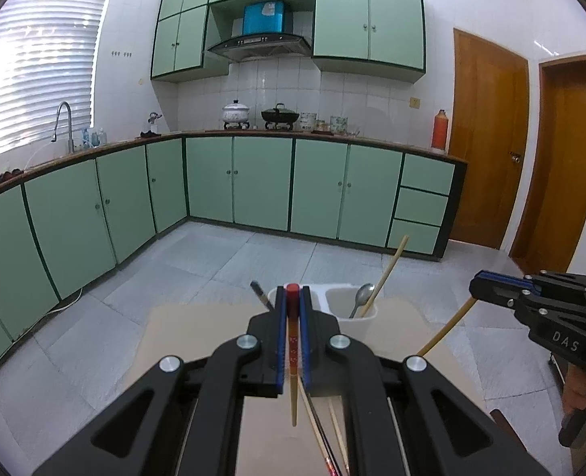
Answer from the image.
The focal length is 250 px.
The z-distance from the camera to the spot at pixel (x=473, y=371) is seventy-nine centimetres.
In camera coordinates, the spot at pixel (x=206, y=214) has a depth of two hundred four centimetres.
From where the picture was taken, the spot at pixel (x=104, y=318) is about ninety-five centimetres away.
